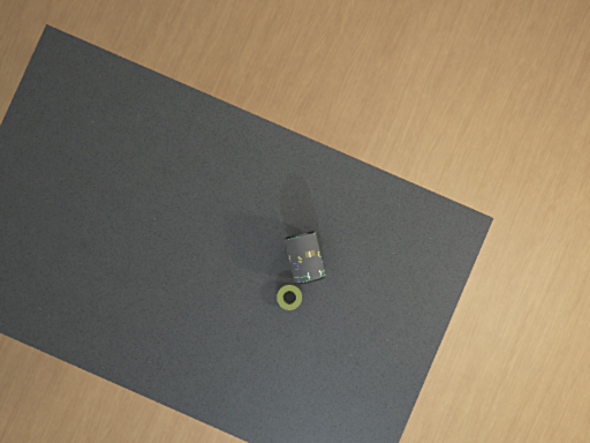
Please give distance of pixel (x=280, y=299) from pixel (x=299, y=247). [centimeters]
14cm.

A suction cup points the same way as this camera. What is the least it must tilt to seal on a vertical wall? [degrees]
89°.

